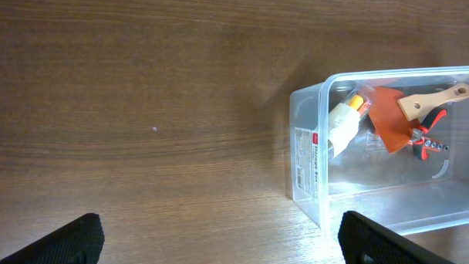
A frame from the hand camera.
Give me the side offset to the container near (x=408, y=191), measured from the fingertips.
[A] right: 0.303 m
[B] left: 0.303 m
[A]
I need the approach-axis distance from the fingertips to the container near (x=408, y=191).
[A] 0.428 m
[B] 0.255 m
[B]
